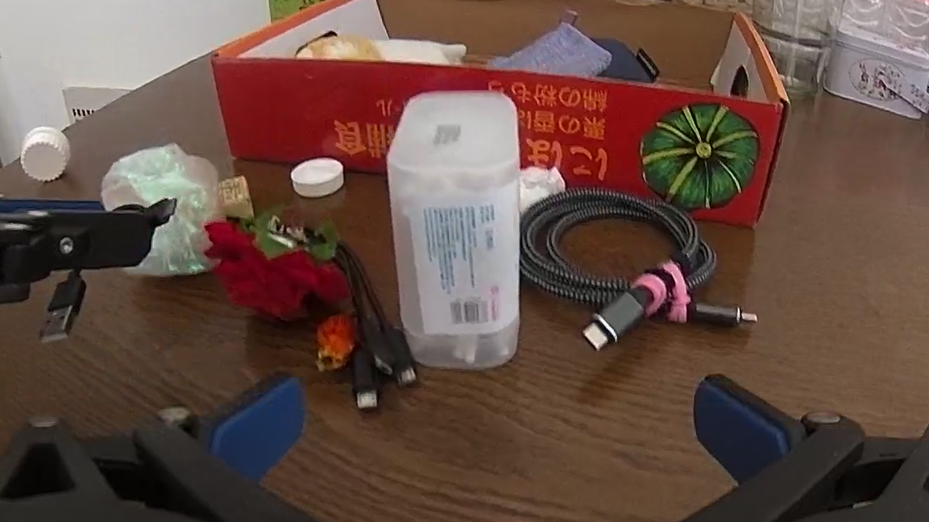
camera-to-cotton swab box at (456, 220) distance: 18.1 cm.
3D distance between the red cardboard box at (307, 115) and the cotton swab box at (456, 220): 18.8 cm.
the cotton swab box at (456, 220) end-to-end length: 10.1 cm.
